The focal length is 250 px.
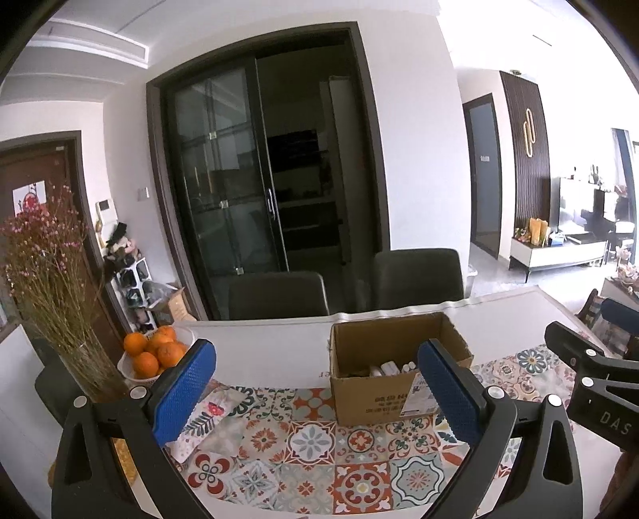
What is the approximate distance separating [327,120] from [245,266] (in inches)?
47.68

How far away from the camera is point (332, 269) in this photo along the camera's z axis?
2877 millimetres

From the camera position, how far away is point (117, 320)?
1.56m

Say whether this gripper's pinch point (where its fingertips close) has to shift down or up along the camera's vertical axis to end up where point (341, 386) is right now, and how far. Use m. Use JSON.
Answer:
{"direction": "down", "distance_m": 0.140}

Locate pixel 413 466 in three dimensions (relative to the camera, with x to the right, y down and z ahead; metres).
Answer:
(0.163, 0.328, 0.292)

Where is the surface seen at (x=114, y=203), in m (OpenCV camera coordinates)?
(-1.694, -0.570, 1.484)

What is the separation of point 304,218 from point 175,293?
2146 millimetres

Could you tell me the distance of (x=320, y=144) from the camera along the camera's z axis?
9.848 ft

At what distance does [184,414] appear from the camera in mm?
73

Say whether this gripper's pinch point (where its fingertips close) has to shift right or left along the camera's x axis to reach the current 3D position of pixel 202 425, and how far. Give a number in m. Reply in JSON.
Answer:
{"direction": "left", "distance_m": 0.226}

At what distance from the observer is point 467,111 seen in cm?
251.7

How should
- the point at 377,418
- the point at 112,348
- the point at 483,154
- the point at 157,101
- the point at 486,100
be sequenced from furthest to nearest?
the point at 483,154 → the point at 486,100 → the point at 112,348 → the point at 157,101 → the point at 377,418

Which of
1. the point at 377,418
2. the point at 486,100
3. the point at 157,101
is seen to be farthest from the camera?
the point at 486,100

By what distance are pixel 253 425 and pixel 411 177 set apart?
4.793 feet

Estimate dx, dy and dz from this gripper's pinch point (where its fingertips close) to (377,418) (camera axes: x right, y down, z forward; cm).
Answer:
(11.2, 23.5, 25.3)

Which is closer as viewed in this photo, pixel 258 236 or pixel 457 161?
pixel 457 161

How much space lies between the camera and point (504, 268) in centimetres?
231.0

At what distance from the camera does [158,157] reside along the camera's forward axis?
135.4cm

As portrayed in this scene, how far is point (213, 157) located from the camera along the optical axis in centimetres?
145.6

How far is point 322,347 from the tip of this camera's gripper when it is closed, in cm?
53.4

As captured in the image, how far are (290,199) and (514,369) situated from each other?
3.28m

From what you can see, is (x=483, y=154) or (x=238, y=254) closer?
(x=238, y=254)

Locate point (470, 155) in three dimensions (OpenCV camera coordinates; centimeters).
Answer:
(234.1, -177.0, 289.6)

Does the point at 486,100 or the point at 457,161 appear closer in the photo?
the point at 457,161

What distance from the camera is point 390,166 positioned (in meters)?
1.32

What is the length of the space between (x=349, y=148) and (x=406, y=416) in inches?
61.64

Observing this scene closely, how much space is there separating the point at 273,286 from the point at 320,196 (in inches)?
105.68
